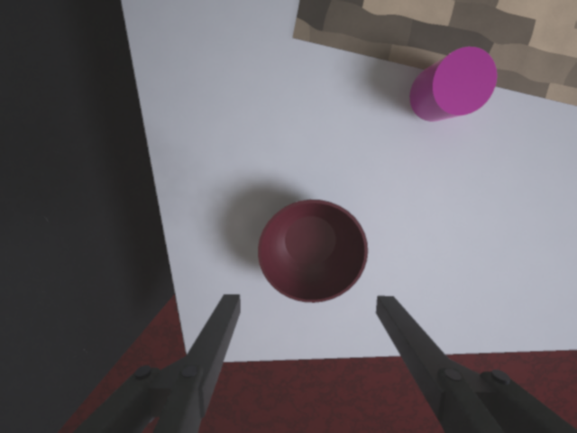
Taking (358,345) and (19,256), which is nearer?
(19,256)

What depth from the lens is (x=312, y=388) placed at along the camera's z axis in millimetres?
1062

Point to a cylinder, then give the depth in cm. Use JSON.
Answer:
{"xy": [454, 85], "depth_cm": 19.2}

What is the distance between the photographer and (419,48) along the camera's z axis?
22.1 cm

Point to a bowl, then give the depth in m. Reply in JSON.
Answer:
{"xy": [313, 251], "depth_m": 0.265}

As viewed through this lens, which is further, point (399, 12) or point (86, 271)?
point (86, 271)

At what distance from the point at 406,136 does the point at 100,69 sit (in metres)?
0.382

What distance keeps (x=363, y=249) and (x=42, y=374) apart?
1.041 feet

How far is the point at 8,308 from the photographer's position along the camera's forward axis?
21.2cm

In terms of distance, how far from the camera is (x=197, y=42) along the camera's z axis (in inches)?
8.84

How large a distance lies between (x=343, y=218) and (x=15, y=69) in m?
0.323

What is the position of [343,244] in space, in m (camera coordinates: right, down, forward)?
(0.056, 0.028, 0.256)

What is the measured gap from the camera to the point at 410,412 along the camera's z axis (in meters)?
1.082

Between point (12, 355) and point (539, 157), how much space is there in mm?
499

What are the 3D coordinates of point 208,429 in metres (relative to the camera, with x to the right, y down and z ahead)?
(-0.352, 0.940, 1.127)

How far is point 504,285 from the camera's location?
27.4 cm

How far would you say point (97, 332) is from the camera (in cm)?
30.3

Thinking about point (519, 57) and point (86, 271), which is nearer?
point (519, 57)

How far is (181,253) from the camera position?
0.273 m
